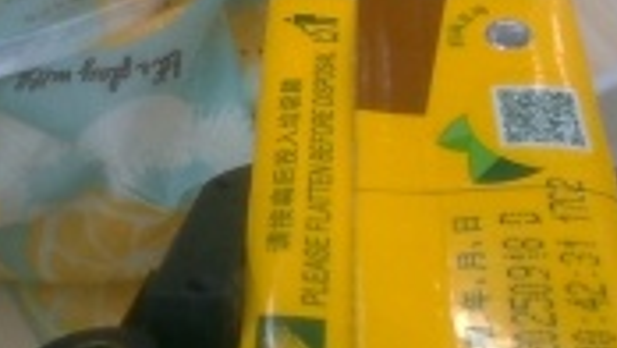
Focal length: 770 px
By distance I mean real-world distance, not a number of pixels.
How long would a straight line from the spot at pixel (228, 346) to the spot at pixel (171, 94) be? It's about 0.106 metres.
How much distance separates the camera from the spot at pixel (228, 346)? It's about 0.073 metres away.
Checking: how far is the spot at pixel (338, 118) from my camera right now? Close to 0.088 metres.
